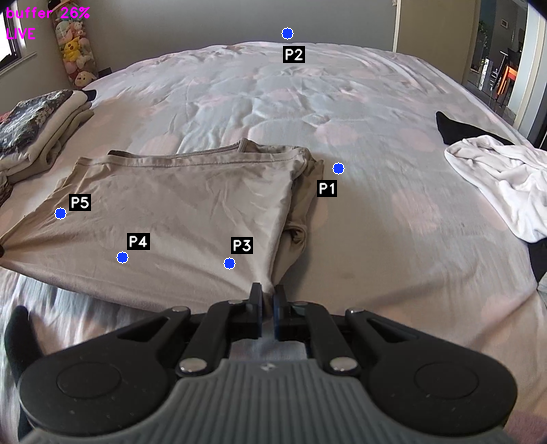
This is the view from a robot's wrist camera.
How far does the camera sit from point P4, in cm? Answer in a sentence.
The camera is 21.3 centimetres from point P4.
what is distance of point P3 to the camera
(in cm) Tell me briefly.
About 19.9 centimetres.
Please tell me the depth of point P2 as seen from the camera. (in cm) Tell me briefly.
Approximately 141.5 centimetres.
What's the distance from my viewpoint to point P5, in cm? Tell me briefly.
Somewhere near 24.8 centimetres.
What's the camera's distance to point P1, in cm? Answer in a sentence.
I'd say 33.0 centimetres.
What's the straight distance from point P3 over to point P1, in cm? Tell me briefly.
Looks like 21.0 centimetres.
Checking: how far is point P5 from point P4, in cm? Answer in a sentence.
It comes to 14.3 centimetres.
